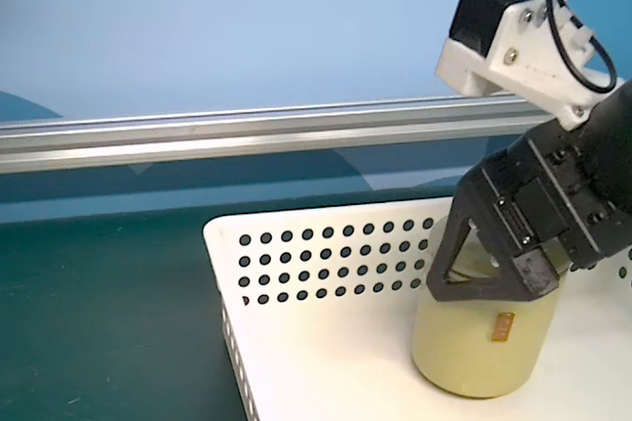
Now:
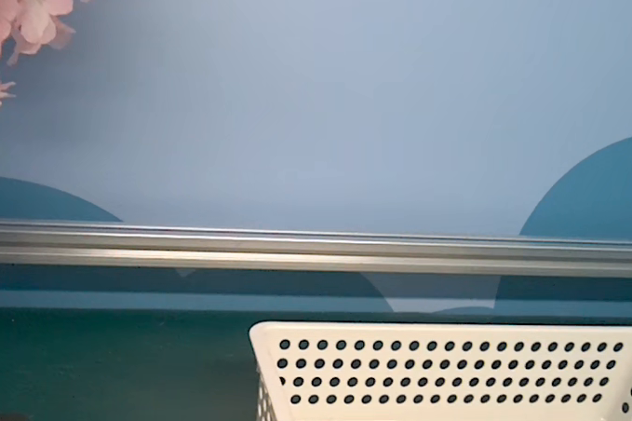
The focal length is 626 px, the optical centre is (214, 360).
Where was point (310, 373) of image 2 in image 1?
[276, 269]
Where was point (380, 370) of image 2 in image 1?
[352, 258]
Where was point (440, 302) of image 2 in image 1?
[424, 174]
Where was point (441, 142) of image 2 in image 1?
out of view
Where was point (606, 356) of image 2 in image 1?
hidden
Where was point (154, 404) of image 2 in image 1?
[113, 319]
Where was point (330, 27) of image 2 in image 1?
out of view
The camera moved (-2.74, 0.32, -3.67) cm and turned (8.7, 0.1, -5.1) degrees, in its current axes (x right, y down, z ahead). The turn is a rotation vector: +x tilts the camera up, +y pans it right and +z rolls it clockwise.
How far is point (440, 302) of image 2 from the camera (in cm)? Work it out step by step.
Match in image 1: (424, 174)
Lens distortion: small, but non-square pixels can throw off triangulation
Estimated depth ≈ 68.3 cm
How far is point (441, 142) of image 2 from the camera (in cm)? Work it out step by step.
Match in image 1: out of view, so can't triangulate
Estimated depth ≈ 60.3 cm
